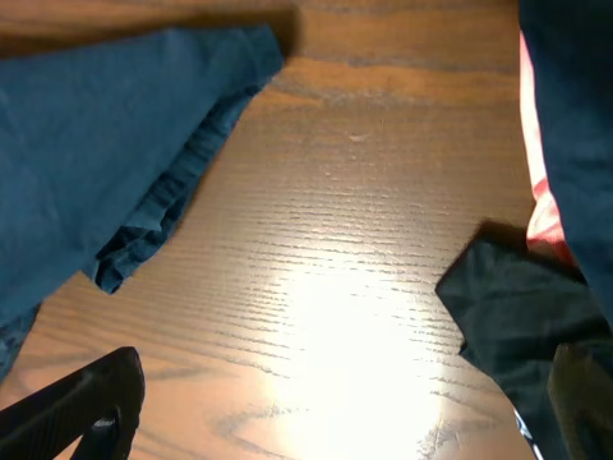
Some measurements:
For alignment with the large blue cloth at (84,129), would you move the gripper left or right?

left

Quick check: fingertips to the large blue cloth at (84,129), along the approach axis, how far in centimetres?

15.6

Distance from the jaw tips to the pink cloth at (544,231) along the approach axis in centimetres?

11.5

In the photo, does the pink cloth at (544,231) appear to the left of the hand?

No.

